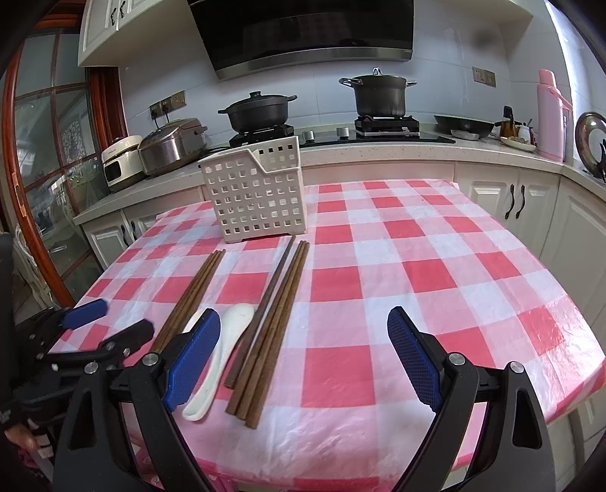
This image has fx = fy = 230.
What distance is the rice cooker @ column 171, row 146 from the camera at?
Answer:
0.75 m
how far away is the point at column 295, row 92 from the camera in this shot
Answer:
0.93 m
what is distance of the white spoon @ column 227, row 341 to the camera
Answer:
0.20 m
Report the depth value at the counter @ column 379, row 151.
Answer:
0.52 m
